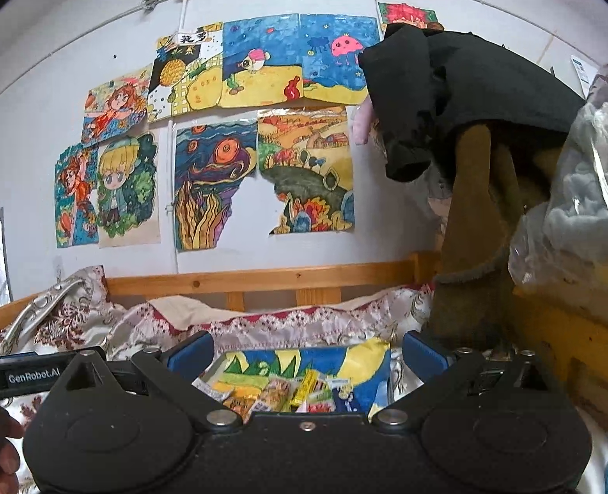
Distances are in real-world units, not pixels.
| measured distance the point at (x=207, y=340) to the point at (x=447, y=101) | 46.2 cm |
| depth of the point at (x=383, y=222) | 80.2 cm |
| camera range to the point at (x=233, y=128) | 78.5 cm |
